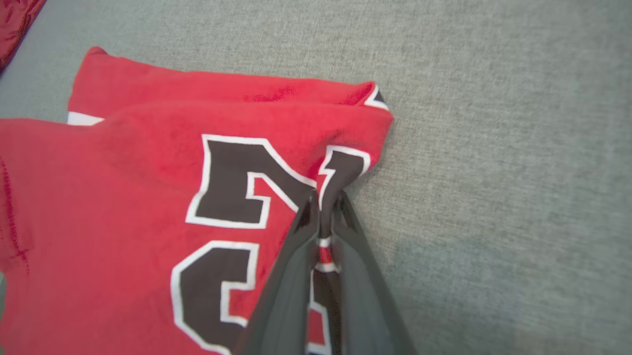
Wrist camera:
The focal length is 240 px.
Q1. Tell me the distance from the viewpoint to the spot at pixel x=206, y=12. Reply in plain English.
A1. Measured from the camera, the spot at pixel x=206, y=12 is 159 millimeters away.

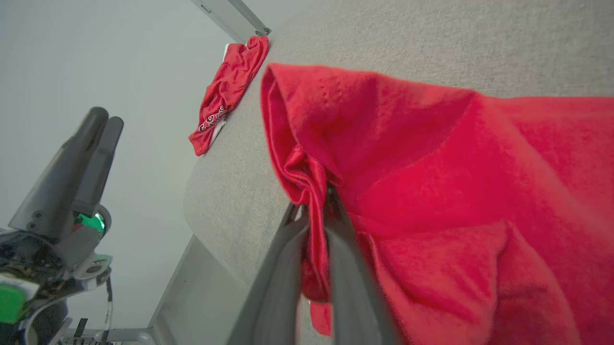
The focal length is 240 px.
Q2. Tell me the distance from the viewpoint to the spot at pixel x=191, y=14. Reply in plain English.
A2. Measured from the camera, the spot at pixel x=191, y=14 is 748 millimeters away.

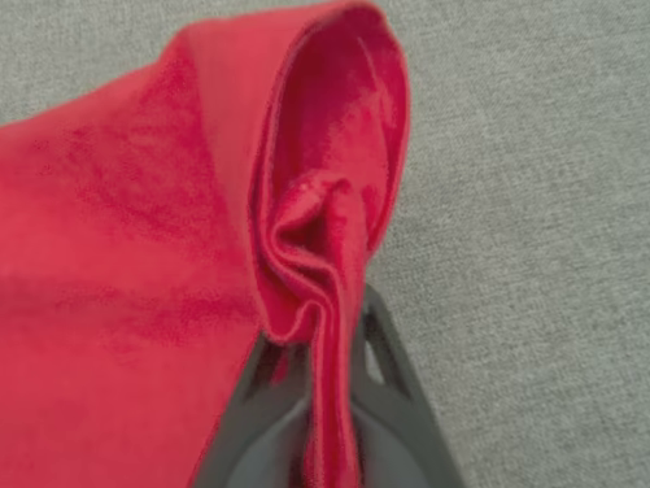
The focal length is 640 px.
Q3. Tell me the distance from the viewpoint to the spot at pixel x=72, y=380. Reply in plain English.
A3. Measured from the camera, the spot at pixel x=72, y=380 is 141 millimeters away.

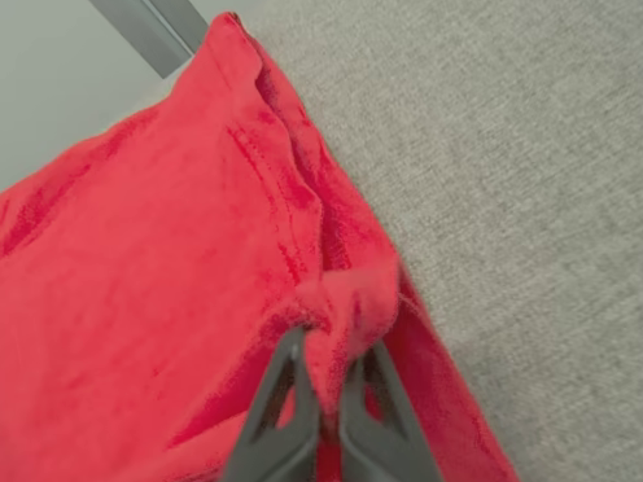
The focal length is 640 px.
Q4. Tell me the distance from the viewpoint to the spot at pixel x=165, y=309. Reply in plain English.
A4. Measured from the camera, the spot at pixel x=165, y=309 is 183 millimeters away.

